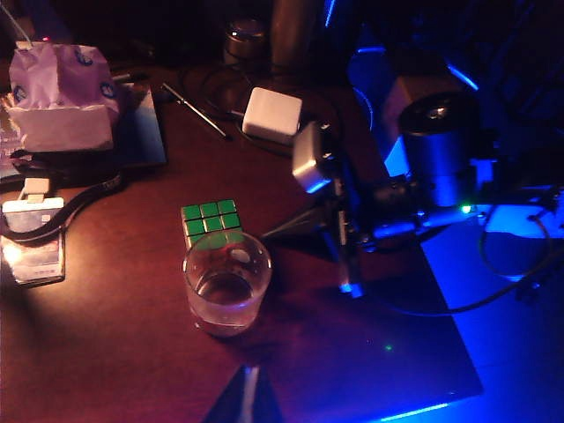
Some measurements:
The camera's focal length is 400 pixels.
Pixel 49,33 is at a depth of 60cm.
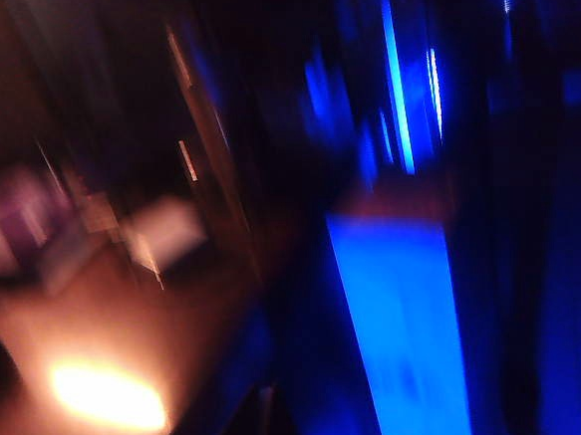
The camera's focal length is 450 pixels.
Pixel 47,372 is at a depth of 47cm.
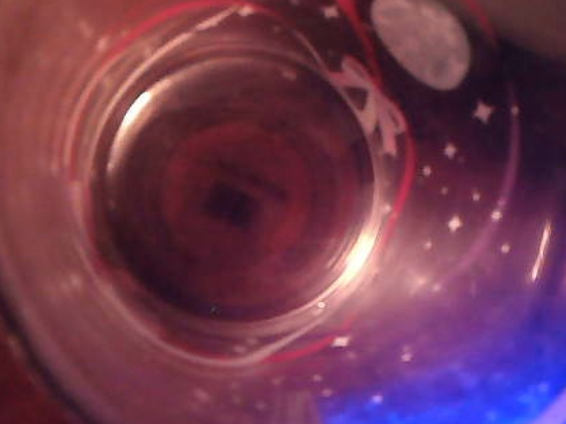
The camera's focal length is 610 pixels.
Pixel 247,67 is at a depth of 16cm.
